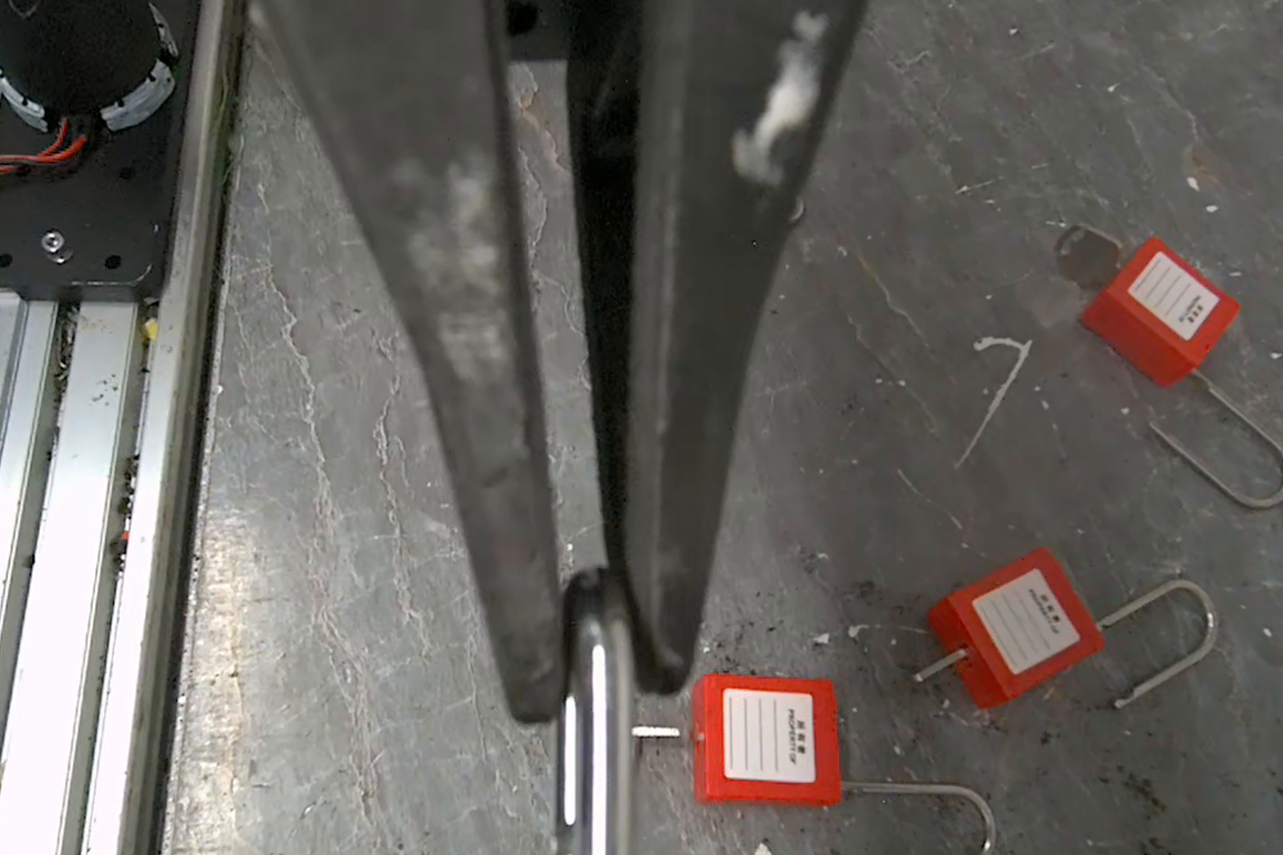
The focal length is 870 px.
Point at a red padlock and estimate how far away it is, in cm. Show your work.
Location: (768, 739)
Edge pixels: (692, 738), (838, 742)
Apparent size = sqrt((838 - 692)^2 + (742 - 738)^2) = 146 px
Actual size ≈ 4.9 cm
Depth = focal length * actual size / apparent size = 870 * 4.9 / 146 = 29.2 cm
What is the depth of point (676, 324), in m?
0.070
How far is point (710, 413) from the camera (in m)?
0.074
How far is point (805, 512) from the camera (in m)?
0.335
